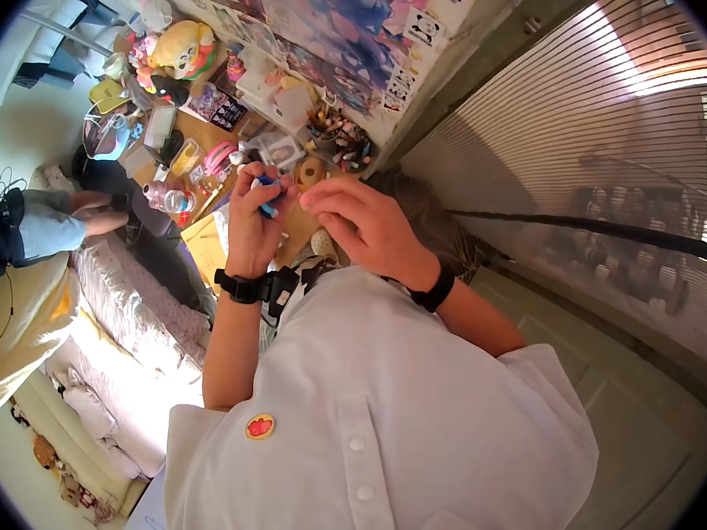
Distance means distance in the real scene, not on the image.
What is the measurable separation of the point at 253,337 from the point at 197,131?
2.097ft

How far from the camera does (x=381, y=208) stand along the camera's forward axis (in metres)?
0.282

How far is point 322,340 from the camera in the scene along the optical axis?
0.944 ft

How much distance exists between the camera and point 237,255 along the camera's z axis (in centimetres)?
31.7

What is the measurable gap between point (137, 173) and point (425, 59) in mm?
889

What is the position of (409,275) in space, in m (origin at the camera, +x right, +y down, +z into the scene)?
(0.065, 0.012, 0.310)

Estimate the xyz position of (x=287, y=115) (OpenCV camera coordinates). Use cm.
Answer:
(-14.0, -31.6, 50.2)

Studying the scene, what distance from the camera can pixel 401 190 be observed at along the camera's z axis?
1.377 metres

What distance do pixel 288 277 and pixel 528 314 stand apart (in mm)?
941

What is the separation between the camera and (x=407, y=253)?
0.986 feet

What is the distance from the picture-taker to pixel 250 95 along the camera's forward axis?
18.57 inches

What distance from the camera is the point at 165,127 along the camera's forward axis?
0.589 metres

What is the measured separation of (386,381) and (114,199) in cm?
190.7

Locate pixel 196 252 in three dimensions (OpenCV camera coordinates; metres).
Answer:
(-0.448, -0.035, 0.686)

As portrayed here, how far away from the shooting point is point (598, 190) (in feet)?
3.450

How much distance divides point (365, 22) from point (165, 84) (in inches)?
20.79

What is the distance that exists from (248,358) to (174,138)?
2.296ft

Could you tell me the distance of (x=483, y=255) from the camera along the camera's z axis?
139.0 centimetres
